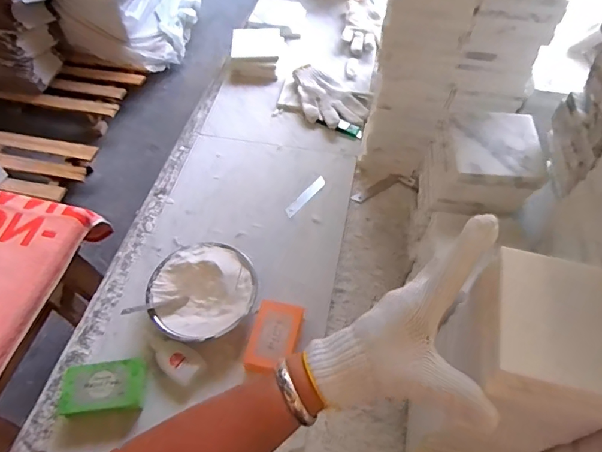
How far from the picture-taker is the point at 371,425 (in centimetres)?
59.1

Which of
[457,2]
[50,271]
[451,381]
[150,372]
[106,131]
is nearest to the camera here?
[451,381]

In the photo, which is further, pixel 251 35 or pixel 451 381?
pixel 251 35

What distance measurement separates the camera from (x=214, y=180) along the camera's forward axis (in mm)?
816

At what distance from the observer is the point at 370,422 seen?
1.946ft

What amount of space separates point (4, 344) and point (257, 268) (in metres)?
0.52

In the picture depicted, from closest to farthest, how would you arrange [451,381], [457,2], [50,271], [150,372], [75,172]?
[451,381], [457,2], [150,372], [50,271], [75,172]

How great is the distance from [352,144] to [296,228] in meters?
0.23

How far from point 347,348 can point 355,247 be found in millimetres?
393

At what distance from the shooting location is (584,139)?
0.45 metres

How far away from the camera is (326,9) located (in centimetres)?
114.9

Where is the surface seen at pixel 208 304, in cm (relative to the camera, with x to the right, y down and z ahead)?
(-13.1, 11.1, 64.6)

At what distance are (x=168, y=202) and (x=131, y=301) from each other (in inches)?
7.53

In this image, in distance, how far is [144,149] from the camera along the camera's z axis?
2164 millimetres

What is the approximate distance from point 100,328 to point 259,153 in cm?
40.3

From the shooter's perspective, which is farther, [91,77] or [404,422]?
[91,77]

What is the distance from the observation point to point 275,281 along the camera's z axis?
2.295 feet

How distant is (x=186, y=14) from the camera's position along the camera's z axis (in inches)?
96.82

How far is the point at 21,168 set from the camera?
1897 mm

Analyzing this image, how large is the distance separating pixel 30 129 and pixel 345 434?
2143mm

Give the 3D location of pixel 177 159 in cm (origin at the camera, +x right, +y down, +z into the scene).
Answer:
(-23.3, -12.4, 86.3)

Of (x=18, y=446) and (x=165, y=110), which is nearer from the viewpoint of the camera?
(x=18, y=446)

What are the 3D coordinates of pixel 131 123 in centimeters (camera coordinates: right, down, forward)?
(-79.3, -47.8, 215.7)
